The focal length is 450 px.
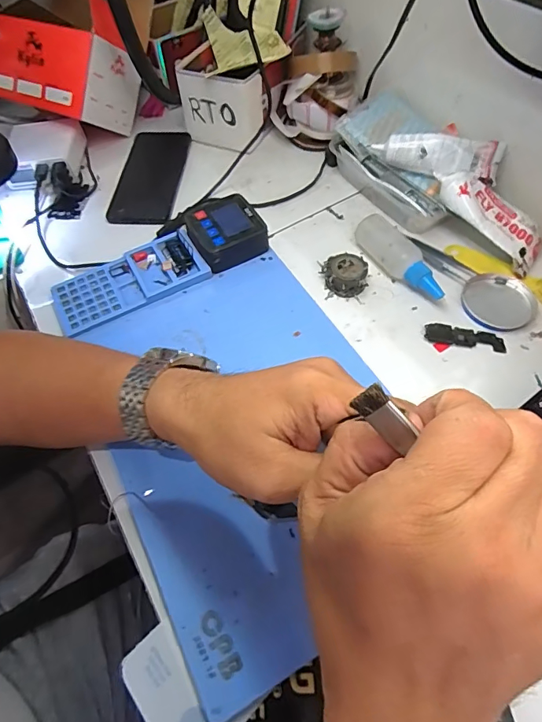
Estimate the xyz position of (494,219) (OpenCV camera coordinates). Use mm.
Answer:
(218, -143, 436)

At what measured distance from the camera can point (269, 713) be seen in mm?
283

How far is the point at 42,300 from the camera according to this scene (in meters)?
0.546

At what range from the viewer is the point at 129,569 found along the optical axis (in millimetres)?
476

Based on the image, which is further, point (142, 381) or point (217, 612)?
point (217, 612)

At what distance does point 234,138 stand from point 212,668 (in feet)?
1.752

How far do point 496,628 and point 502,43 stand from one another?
0.418m

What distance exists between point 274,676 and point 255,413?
173 mm

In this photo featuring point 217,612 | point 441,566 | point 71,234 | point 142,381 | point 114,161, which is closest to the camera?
point 441,566

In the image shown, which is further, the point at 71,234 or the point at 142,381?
the point at 71,234

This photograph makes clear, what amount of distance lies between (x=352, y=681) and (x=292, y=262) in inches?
14.53

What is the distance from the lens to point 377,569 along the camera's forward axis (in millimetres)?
155

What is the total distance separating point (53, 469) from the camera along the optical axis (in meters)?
1.126

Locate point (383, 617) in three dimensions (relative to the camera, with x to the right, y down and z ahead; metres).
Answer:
(0.037, 0.084, 0.159)

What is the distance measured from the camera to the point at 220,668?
28.7 centimetres

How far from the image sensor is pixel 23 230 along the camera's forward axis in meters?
0.487

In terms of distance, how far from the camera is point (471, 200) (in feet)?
1.401

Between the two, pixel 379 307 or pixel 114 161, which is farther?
pixel 114 161

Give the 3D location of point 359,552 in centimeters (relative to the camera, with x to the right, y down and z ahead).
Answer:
(2.9, 6.3, 15.8)

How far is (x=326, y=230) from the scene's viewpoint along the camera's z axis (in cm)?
48.9

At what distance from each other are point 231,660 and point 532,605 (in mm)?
206

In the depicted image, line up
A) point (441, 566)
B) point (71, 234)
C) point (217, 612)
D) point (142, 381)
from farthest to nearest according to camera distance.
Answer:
point (71, 234) > point (217, 612) > point (142, 381) > point (441, 566)

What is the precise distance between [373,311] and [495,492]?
0.966 feet
